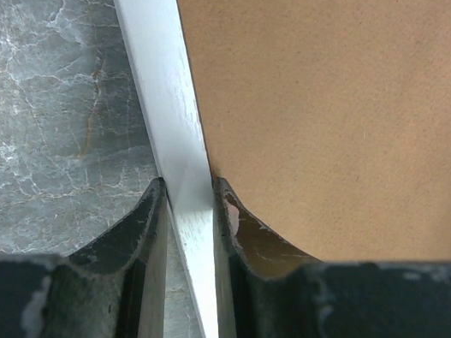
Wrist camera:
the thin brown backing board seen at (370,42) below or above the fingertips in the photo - Above
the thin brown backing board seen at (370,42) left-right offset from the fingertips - Right by 7.3 centimetres
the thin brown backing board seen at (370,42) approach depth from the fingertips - 4.5 centimetres
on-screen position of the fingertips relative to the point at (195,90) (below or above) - Below
